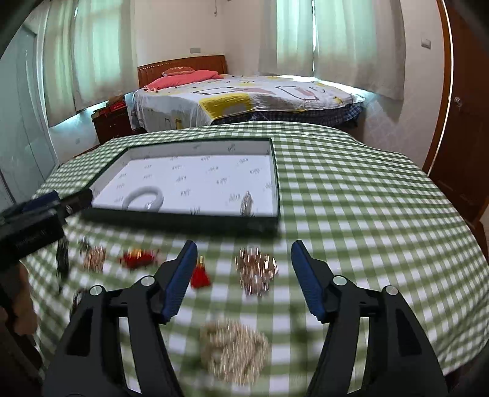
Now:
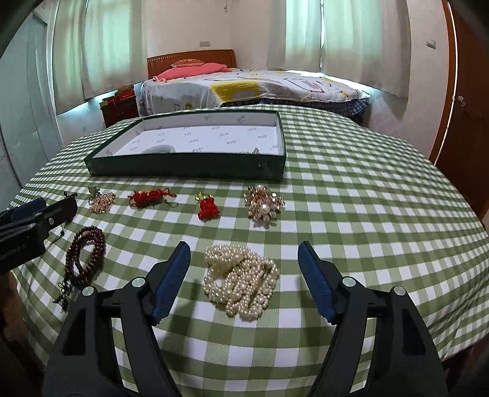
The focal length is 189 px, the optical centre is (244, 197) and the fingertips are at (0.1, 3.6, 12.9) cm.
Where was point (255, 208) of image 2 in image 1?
[247, 279]
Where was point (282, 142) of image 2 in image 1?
[276, 177]
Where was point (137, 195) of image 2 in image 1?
[127, 256]
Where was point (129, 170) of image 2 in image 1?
[116, 218]
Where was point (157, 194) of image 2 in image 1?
[147, 256]
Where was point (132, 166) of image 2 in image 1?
[119, 217]
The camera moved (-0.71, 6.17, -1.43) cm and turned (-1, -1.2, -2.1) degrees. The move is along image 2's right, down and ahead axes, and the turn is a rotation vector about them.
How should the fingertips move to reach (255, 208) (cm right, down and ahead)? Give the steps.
Match in image 1: (247, 279)
Lens distortion: too large to triangulate
Depth by eye ~ 18.0 cm
Right of the camera = (x - centre x) * depth / focal length = (255 - 244) * 18.0 / 189 = 1.0 cm
Down from the camera = (y - centre y) * depth / focal length = (208 - 197) * 18.0 / 189 = 1.0 cm
Offset = (right, down, depth) - fingertips = (1.0, 1.0, 18.0) - (0.1, 3.6, 12.9) = (0.9, -2.6, 5.1) cm
Is that point where the fingertips would close? no
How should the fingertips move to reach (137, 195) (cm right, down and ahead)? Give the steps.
Match in image 1: (127, 256)
Lens distortion: too large to triangulate
Depth by eye ~ 19.2 cm
Right of the camera ~ -12.4 cm
Down from the camera ~ -0.2 cm
Offset = (right, down, depth) - fingertips = (-12.4, -0.2, 19.2) - (0.1, 3.6, 12.9) = (-12.5, -3.8, 6.3) cm
Is that point where the fingertips would close? no
